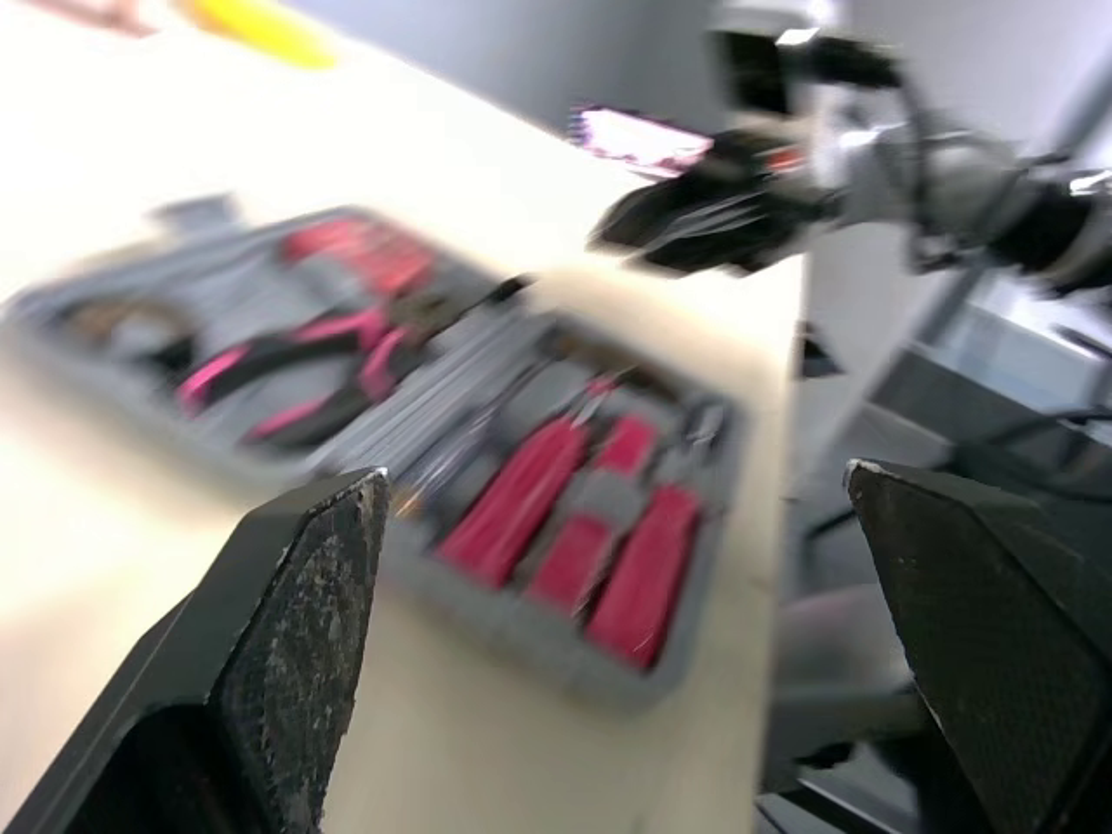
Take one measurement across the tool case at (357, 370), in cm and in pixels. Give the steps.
Actual span ≈ 23.2 cm
Endpoints: (163, 250), (707, 586)
Span in the image = √((707 − 163)² + (586 − 250)²) = 639 px
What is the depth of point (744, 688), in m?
0.21
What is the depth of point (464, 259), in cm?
35.5
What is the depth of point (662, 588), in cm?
21.0
